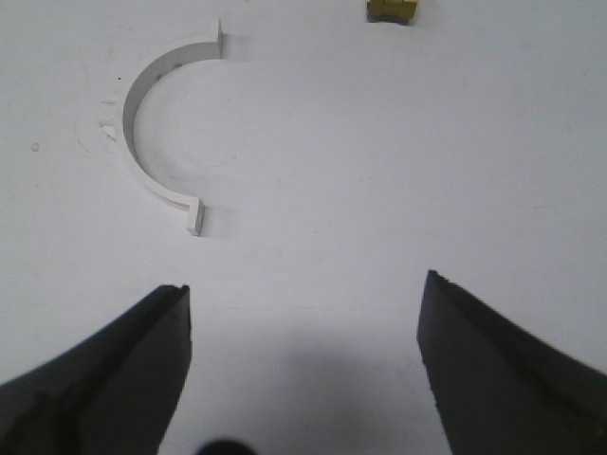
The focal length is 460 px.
### Which is at less depth: the point at column 262, row 316 or the point at column 545, row 415?
the point at column 545, row 415

### Camera distance of the point at column 113, row 147?
approx. 318 millimeters

### Note to self: check how much farther the point at column 550, row 34 is from the camera than the point at column 41, row 206.
approx. 52 millimeters

